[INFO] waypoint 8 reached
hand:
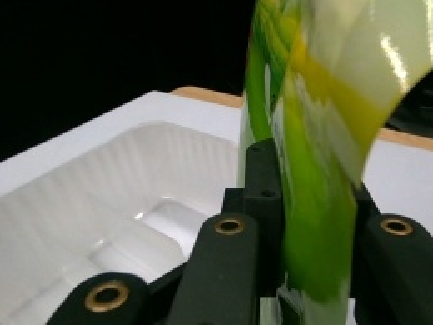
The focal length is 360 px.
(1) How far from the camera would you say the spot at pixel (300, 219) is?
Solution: From the viewpoint of this photo, the spot at pixel (300, 219) is 0.074 m away.
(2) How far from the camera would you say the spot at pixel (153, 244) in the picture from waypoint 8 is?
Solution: The camera sees the spot at pixel (153, 244) in the picture from waypoint 8 at a depth of 0.291 m.
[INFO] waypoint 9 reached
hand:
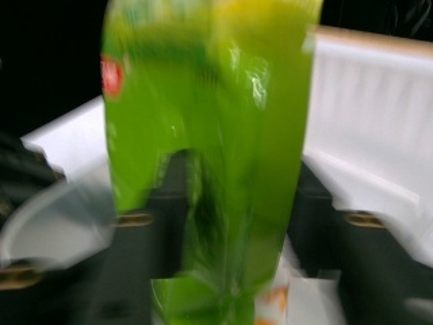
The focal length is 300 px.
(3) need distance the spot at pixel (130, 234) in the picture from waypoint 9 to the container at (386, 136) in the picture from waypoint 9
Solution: Between the spot at pixel (130, 234) in the picture from waypoint 9 and the container at (386, 136) in the picture from waypoint 9, the distance is 0.207 m.
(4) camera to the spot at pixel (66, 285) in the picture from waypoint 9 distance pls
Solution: The scene depth at the spot at pixel (66, 285) in the picture from waypoint 9 is 0.062 m.
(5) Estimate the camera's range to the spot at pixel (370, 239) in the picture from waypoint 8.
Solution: The distance from the camera to the spot at pixel (370, 239) in the picture from waypoint 8 is 0.068 m.
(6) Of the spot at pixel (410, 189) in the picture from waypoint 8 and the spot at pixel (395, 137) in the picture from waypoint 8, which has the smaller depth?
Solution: Of the spot at pixel (410, 189) in the picture from waypoint 8 and the spot at pixel (395, 137) in the picture from waypoint 8, nearest the camera position is the spot at pixel (410, 189) in the picture from waypoint 8.
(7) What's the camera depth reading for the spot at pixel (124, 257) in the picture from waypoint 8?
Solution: The distance between the lens and the spot at pixel (124, 257) in the picture from waypoint 8 is 0.343 m.
